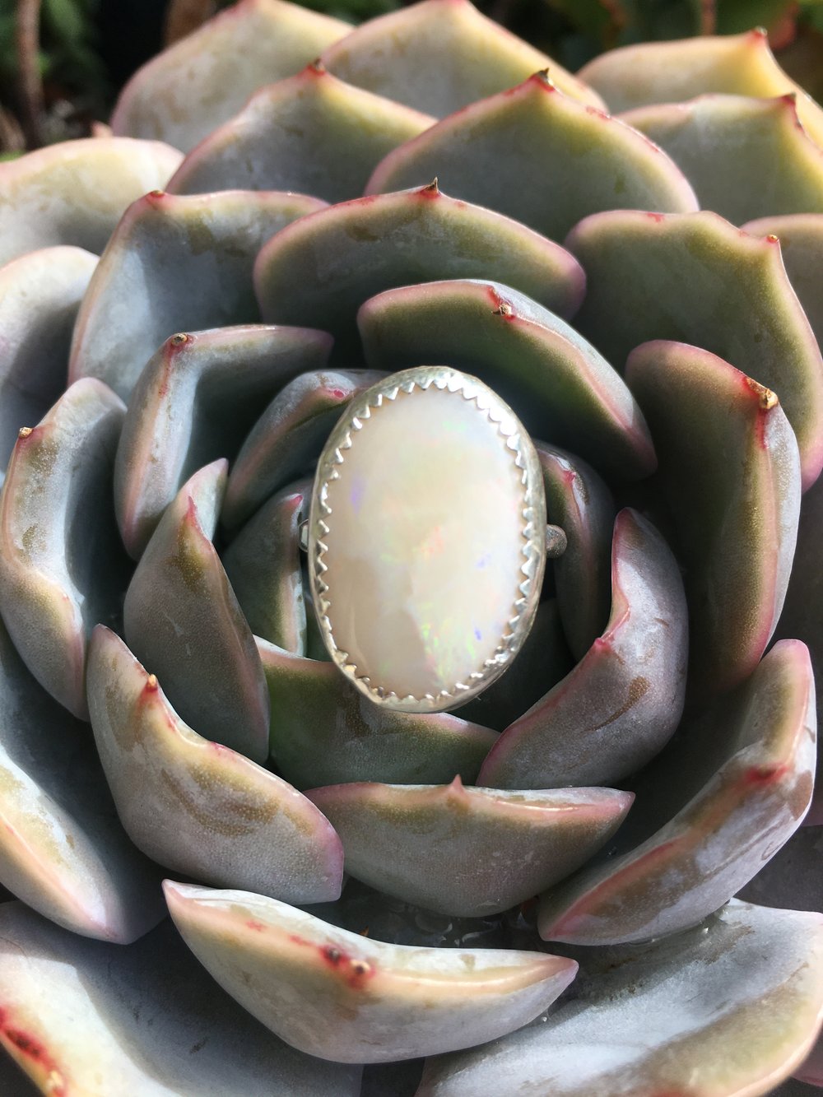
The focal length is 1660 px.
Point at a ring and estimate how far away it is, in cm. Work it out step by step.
Pixel: (426, 537)
Edge pixels: (420, 708), (436, 366)
Apparent span = √((436 - 420)² + (708 - 366)²) = 342 px
Physical span ≈ 2.2 cm
Distance from the camera = focal length × physical span / apparent span = 1660 × 2.2 / 342 = 10.7 cm
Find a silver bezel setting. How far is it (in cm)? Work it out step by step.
Pixel: (529, 530)
Edge pixels: (430, 365), (437, 711)
Apparent span = √((437 - 430)² + (711 - 365)²) = 346 px
Physical span ≈ 2.3 cm
Distance from the camera = focal length × physical span / apparent span = 1660 × 2.3 / 346 = 11.0 cm
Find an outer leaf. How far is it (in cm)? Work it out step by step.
Pixel: (359, 980)
Edge pixels: (184, 941), (533, 1016)
Apparent span = √((533 - 184)² + (1016 - 941)²) = 357 px
Physical span ≈ 2.1 cm
Distance from the camera = focal length × physical span / apparent span = 1660 × 2.1 / 357 = 9.8 cm
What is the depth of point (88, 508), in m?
0.121
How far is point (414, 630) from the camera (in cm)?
10.8
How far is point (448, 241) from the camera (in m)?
0.118
